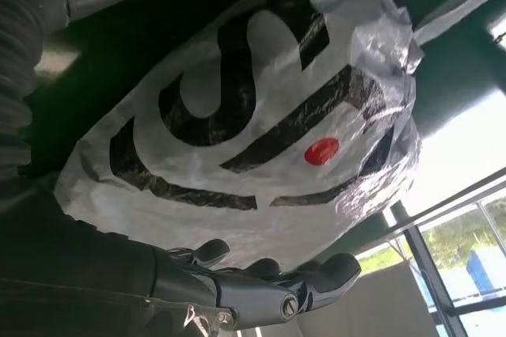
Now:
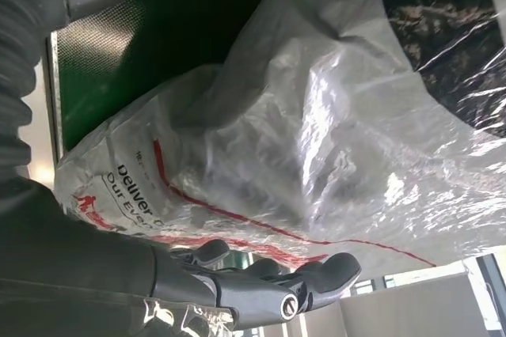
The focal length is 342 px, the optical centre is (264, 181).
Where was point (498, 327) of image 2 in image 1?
[434, 309]
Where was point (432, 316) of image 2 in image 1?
[380, 307]
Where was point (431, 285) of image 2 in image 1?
[377, 278]
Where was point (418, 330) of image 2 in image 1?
[368, 322]
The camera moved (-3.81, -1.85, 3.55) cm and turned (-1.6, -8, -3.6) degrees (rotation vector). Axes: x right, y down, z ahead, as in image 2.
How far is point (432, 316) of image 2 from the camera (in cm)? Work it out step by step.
Same point in image 1: (380, 307)
Lens distortion: small
Corrected for the turn = (380, 307) rotated by (1.6, 8, 3.6) degrees = (426, 312)
Shift in x = 426 - 432 = -6 px, too small to triangulate
Depth by eye ≈ 269.4 cm
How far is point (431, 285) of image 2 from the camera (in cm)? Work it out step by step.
Same point in image 1: (377, 278)
Lens distortion: small
Corrected for the turn = (377, 278) rotated by (1.6, 8, 3.6) degrees = (425, 282)
Shift in x = 425 - 431 = -6 px, too small to triangulate
Depth by eye ≈ 275.3 cm
